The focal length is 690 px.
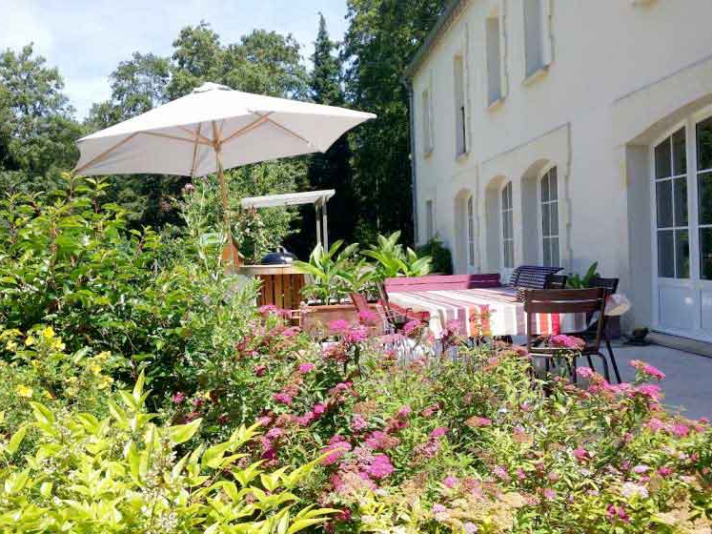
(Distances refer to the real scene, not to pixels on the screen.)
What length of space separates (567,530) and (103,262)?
2.53m

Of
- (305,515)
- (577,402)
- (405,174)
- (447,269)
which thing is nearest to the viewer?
(305,515)

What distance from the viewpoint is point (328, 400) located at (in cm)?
243

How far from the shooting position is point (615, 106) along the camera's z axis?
6.95 metres

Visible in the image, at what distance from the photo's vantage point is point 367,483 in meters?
1.80

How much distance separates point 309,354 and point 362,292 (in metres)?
4.30

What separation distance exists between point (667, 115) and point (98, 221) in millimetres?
4872

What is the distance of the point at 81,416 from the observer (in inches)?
71.1

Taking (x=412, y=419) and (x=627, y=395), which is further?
(x=412, y=419)

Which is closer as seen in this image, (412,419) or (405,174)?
(412,419)

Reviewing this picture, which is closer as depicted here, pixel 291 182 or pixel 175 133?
pixel 175 133

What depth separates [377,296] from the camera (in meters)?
7.03

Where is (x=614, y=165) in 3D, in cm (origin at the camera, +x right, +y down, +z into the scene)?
(265, -104, 705)

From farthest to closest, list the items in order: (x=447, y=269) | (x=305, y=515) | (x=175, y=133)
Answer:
(x=447, y=269) → (x=175, y=133) → (x=305, y=515)

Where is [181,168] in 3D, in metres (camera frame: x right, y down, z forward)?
(-1.88, -1.06, 7.52)

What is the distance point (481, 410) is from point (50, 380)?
1.71m

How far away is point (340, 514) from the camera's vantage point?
1848 mm

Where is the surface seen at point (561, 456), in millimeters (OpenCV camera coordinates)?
(597, 549, 1997)

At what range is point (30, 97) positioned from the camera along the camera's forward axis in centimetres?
3284

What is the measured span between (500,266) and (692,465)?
391 inches

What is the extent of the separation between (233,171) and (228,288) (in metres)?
18.7

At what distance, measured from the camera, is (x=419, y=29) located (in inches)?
839

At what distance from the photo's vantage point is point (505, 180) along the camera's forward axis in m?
11.1
